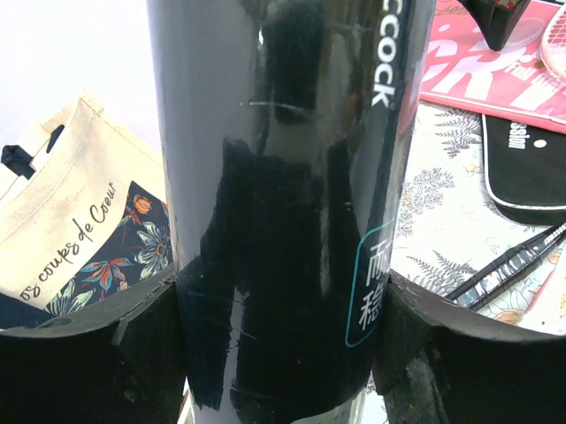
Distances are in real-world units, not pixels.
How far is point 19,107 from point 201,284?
25.11 inches

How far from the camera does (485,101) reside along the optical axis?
41.9cm

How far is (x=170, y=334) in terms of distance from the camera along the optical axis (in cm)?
6.5

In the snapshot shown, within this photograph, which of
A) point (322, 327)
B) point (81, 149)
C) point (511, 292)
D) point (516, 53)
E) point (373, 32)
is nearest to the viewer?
point (373, 32)

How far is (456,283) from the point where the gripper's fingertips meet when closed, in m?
0.257

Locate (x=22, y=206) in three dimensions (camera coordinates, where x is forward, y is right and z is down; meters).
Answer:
(0.323, -0.248, -0.009)

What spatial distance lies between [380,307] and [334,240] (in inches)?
1.03

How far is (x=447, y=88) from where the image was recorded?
0.468 meters

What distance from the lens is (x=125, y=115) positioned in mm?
617

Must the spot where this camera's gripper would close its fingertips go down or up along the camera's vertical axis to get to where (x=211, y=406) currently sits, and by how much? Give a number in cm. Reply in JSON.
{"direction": "down", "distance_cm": 3.6}

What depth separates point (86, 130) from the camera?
1.254 feet

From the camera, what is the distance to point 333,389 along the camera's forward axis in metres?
0.091

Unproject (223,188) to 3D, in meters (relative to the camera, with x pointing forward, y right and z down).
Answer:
(0.070, -0.012, -0.005)

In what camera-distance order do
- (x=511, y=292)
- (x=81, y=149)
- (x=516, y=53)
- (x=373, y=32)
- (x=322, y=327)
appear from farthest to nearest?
1. (x=516, y=53)
2. (x=81, y=149)
3. (x=511, y=292)
4. (x=322, y=327)
5. (x=373, y=32)

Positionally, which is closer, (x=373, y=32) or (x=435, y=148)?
(x=373, y=32)

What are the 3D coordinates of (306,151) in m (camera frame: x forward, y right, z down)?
(0.065, 0.004, -0.012)

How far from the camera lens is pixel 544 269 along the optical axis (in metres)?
0.295

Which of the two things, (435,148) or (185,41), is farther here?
(435,148)

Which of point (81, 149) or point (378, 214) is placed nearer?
point (378, 214)

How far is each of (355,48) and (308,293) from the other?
0.166 ft

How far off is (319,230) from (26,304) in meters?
0.402

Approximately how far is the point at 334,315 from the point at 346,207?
0.090 ft

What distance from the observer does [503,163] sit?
366 mm

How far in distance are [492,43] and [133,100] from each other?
561 mm

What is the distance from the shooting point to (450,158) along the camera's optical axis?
422 mm

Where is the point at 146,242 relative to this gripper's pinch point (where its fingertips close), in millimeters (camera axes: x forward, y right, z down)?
(295, -177, 16)

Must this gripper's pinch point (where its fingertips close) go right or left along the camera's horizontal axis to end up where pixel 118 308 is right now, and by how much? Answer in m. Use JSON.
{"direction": "left", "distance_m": 0.038}
